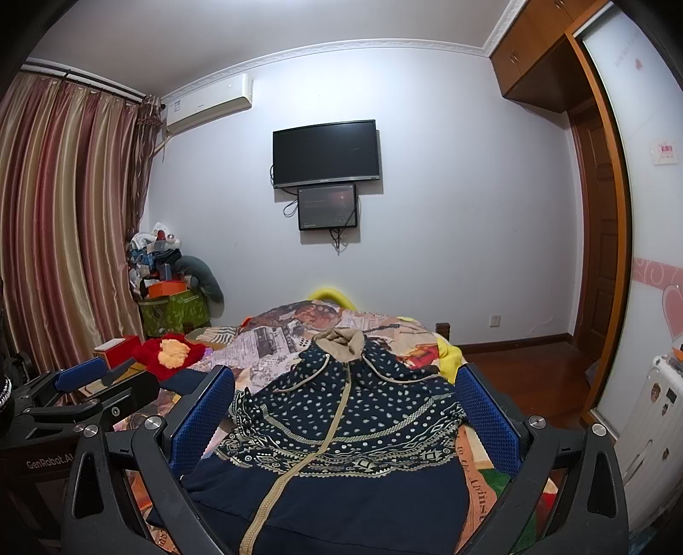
Q: Figure out whether pixel (x=347, y=398) or pixel (x=416, y=195) is nearer the camera. Answer in a sentence.
A: Looking at pixel (x=416, y=195) and pixel (x=347, y=398), what sits nearer the lens is pixel (x=347, y=398).
Q: So how far away from us is pixel (x=159, y=113) in this picture? Answer in a sentence.
A: The distance between the lens and pixel (x=159, y=113) is 1.64 m.
Q: Relative to the camera, is pixel (x=476, y=220) nearer than pixel (x=430, y=419)? (Y/N)
A: N.
Q: Could you estimate how far pixel (x=205, y=214) is from the camera? Answer in a sentence.
A: Pixel (x=205, y=214) has a depth from the camera of 1.85 m.
Q: How far does the camera sit from pixel (x=187, y=301)? Answer in a sentence.
A: Looking through the camera, pixel (x=187, y=301) is about 1.68 m away.
